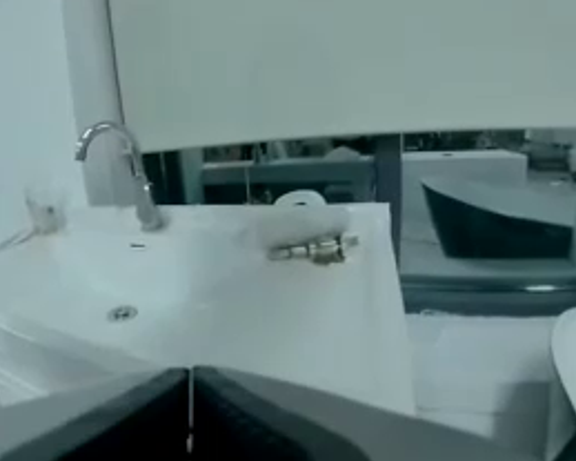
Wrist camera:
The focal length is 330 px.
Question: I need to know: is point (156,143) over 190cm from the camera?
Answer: Nope.

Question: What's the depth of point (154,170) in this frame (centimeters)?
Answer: 113.0cm.

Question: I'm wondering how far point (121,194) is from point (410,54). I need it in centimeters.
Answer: 90.8cm.

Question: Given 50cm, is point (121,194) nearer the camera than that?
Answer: Nope.

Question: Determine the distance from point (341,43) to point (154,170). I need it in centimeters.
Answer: 76.4cm.

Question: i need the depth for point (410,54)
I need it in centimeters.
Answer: 71.6cm.

